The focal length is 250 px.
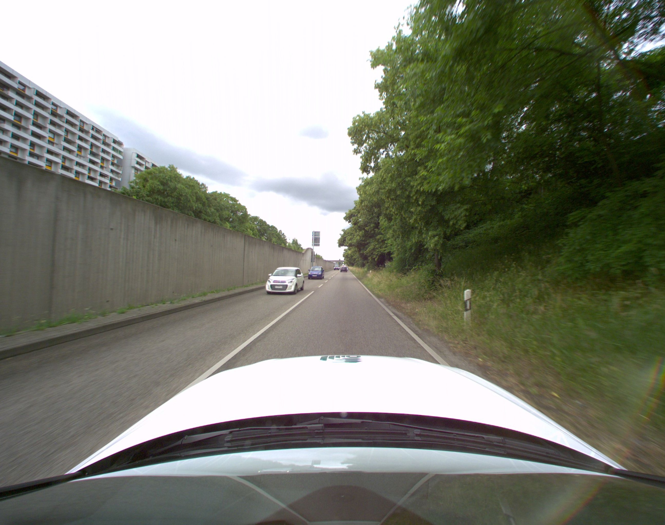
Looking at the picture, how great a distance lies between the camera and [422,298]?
10.3 m

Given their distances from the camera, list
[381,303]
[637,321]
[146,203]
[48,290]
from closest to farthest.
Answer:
[637,321] → [48,290] → [146,203] → [381,303]

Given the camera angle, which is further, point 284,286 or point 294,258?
point 294,258

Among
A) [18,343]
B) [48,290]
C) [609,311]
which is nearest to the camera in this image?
[609,311]

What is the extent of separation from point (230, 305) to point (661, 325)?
10.4 meters

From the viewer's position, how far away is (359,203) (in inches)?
432

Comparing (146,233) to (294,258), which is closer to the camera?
(146,233)

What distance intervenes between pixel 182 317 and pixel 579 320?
856 cm

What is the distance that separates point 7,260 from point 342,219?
28045mm

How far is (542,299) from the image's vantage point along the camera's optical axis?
5747mm

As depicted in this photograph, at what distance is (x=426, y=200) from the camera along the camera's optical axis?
331 inches

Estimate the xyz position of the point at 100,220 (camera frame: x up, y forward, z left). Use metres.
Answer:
(1.05, 6.50, 6.17)

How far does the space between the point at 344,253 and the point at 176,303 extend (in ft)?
208

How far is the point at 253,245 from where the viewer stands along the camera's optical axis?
56.7ft

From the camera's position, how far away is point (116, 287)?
23.0 ft

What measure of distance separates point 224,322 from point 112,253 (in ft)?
12.1

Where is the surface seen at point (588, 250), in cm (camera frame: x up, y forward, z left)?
(21, 482, -487)

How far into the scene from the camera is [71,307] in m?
5.82

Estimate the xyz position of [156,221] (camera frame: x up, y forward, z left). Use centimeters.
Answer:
(133, 839, 608)

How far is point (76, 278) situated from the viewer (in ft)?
19.6

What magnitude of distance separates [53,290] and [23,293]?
51 centimetres

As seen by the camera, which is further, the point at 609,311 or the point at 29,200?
the point at 29,200

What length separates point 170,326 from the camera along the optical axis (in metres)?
6.02
